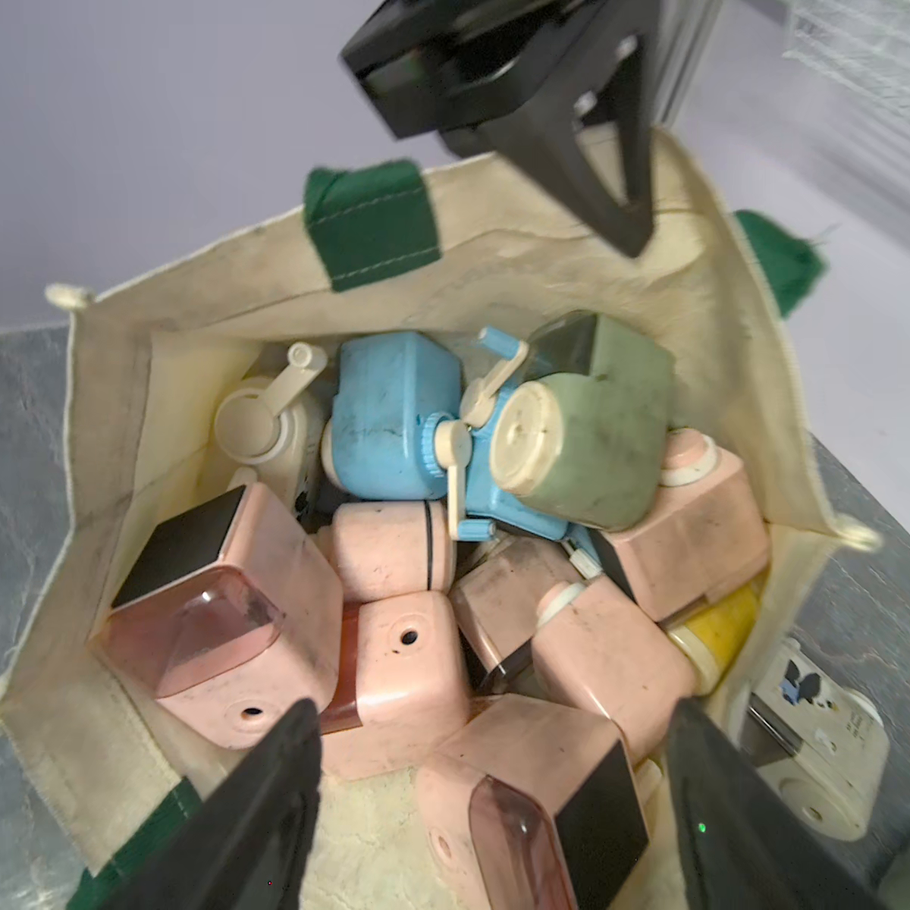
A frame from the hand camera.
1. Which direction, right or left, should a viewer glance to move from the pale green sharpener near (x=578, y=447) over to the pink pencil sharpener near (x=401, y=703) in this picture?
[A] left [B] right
A
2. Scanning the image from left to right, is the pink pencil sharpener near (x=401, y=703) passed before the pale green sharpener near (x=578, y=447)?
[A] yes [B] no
A
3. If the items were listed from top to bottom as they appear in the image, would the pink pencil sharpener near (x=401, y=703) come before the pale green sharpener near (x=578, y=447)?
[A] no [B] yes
A
